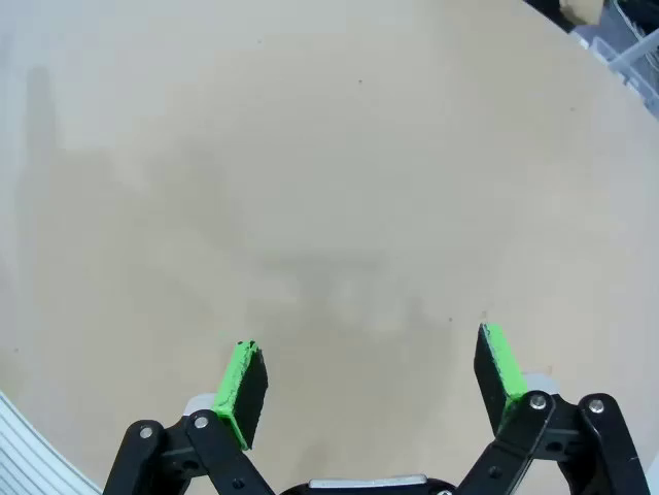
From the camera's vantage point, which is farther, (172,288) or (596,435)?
(172,288)

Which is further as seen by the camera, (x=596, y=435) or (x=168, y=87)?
(x=168, y=87)

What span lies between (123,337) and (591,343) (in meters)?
0.370

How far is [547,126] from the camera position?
0.886 feet

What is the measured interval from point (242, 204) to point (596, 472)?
240mm

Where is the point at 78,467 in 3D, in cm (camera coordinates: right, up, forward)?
(-20.8, -17.6, 22.2)

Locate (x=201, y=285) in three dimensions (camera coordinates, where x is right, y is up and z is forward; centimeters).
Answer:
(-8.7, -2.0, 24.2)

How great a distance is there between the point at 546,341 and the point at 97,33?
1.557 feet

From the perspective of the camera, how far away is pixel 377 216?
253 millimetres

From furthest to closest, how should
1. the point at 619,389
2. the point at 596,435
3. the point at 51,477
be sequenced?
the point at 619,389
the point at 51,477
the point at 596,435

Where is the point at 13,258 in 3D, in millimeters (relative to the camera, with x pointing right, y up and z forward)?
(-268, -3, 234)

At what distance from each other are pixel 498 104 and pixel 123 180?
30.3cm

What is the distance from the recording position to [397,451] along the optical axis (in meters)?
0.238

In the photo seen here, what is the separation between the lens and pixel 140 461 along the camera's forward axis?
0.073m

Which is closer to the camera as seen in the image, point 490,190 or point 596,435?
point 596,435

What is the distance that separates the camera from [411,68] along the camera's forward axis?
26.7cm

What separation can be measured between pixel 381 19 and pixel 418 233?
0.614 feet

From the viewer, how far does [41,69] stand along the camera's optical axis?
0.250 metres

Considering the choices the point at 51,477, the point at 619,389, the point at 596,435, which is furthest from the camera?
the point at 619,389

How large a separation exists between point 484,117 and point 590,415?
252 millimetres

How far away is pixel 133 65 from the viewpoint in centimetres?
25.4

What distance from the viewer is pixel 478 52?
0.273 m

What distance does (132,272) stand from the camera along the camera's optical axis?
0.786 ft
